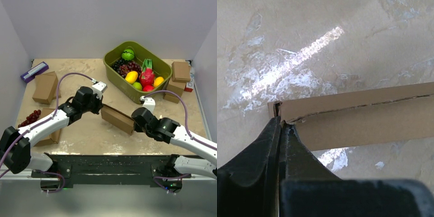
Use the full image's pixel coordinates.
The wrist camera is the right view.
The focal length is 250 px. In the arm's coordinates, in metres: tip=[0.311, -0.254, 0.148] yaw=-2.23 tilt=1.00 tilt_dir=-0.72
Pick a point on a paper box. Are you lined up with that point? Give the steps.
Paper box: pixel (395, 117)
Going straight down, the gripper lands at: (276, 124)
Offset right in the picture ~ 0.072 m
Offset up in the picture ~ 0.005 m
Picture right, in the arm's axes = (cos(yaw), sin(yaw)) = (cos(-2.23), sin(-2.23)) = (-0.612, -0.790)
Picture up, in the arm's axes = (-sin(yaw), cos(yaw)) = (0.790, -0.612)
Move = offset right * picture right + offset up * picture up = 0.072 * (-0.612, -0.790) + 0.005 * (0.790, -0.612) = (-0.040, -0.060) m
Goal = tip + move = (0.311, -0.254) + (-0.040, -0.060) = (0.271, -0.314) m
Length of the move = sqrt((-0.040)**2 + (-0.060)**2) = 0.072 m
Lined up (within 0.02 m)? 0.072 >= 0.02, so no
